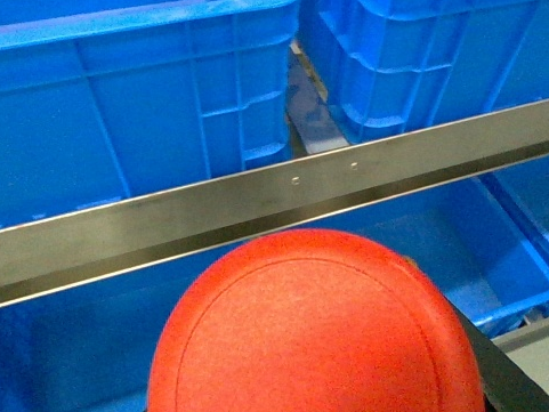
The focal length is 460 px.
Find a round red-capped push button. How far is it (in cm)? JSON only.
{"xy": [314, 350], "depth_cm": 6.3}
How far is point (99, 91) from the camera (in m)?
0.281
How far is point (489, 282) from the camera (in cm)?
90.5
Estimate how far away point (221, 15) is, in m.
0.269
